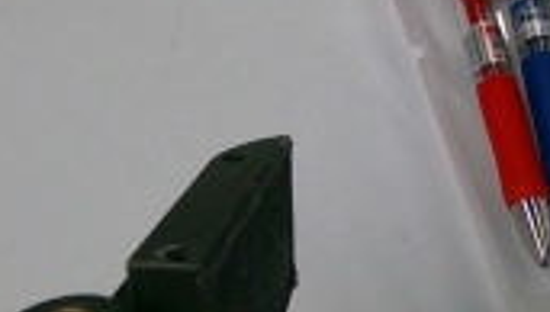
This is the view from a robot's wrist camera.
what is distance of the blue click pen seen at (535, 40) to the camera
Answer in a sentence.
The camera sees the blue click pen seen at (535, 40) at a depth of 7.2 inches.

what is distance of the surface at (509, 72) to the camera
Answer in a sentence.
The camera sees the surface at (509, 72) at a depth of 7.3 inches.

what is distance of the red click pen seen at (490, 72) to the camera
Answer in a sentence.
The camera sees the red click pen seen at (490, 72) at a depth of 7.3 inches.

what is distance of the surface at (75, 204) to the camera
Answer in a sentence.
The camera sees the surface at (75, 204) at a depth of 8.7 inches.

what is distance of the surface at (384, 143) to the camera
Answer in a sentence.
The camera sees the surface at (384, 143) at a depth of 7.8 inches.

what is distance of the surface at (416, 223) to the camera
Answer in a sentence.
The camera sees the surface at (416, 223) at a depth of 7.2 inches.

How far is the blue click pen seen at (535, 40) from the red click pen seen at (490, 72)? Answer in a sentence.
The direct distance between the blue click pen seen at (535, 40) and the red click pen seen at (490, 72) works out to 0.6 inches.

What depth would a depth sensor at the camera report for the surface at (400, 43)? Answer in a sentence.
The camera is separated from the surface at (400, 43) by 8.5 inches.

